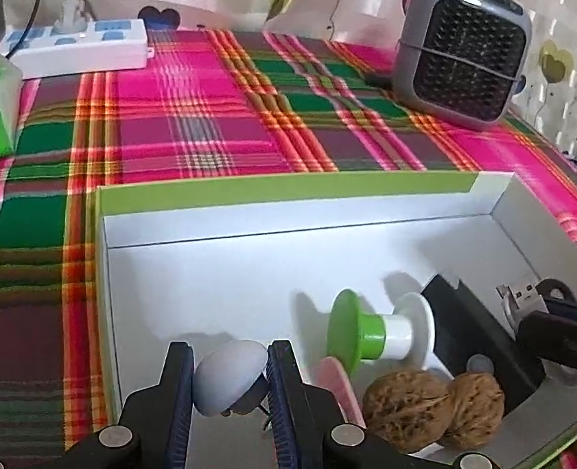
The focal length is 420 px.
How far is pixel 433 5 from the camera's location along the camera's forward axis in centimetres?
30.5

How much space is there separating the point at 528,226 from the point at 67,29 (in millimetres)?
396

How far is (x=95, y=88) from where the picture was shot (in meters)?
0.288

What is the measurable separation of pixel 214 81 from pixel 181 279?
21.5 cm

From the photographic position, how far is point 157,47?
1.233 ft

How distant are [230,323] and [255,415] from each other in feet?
0.132

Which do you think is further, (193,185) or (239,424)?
(193,185)

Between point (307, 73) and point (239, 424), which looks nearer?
point (239, 424)

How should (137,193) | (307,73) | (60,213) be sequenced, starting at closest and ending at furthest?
(137,193) → (60,213) → (307,73)

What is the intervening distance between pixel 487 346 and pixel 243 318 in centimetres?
10.2

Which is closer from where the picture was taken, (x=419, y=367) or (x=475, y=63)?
(x=419, y=367)

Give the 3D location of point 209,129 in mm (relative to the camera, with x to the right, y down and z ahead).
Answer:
(-51, -70, 272)

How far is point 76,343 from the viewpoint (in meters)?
0.142

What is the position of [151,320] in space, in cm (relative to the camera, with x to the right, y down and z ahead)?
(-5.3, 3.4, 15.7)

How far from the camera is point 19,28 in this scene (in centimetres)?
33.7

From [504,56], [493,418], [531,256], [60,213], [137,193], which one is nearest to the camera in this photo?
[493,418]

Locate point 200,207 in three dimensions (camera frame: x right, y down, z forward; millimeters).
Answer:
(-38, -12, 179)

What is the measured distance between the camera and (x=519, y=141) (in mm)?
403

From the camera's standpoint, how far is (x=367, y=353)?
14.3cm

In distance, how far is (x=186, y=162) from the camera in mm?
239

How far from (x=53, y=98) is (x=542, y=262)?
0.355 meters

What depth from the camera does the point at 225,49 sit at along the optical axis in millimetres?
398

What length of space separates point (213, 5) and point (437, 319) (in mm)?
406
